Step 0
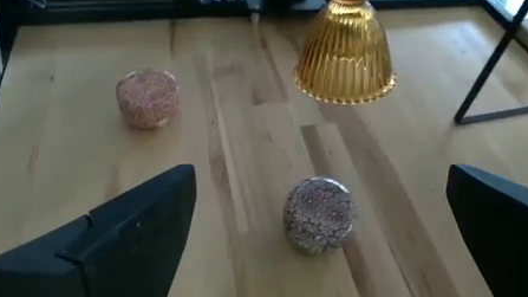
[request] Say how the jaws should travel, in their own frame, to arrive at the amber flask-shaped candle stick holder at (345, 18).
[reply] right: 2.1 cm, up: 2.7 cm and forward: 14.3 cm
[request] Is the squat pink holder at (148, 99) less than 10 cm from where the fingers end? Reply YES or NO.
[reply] NO
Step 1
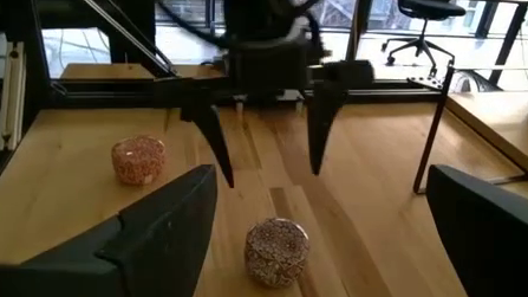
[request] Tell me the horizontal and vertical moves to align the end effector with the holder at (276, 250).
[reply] left: 2.6 cm and down: 18.9 cm
